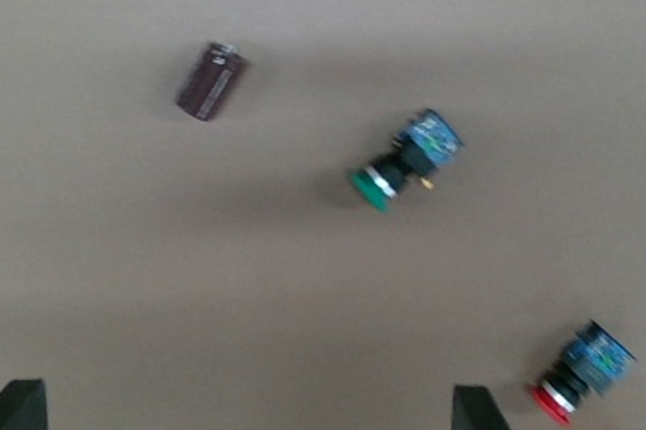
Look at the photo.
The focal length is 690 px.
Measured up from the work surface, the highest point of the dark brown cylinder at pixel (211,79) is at 0.025 metres.
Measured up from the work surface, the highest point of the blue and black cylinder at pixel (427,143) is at 0.028 metres.
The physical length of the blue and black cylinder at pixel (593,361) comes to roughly 0.078 metres.
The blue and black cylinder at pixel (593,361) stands 0.028 metres high.
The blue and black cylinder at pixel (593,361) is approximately 0.040 metres in width.
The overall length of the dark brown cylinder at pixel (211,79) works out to 0.056 metres.
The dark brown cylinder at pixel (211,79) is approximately 0.031 metres in width.
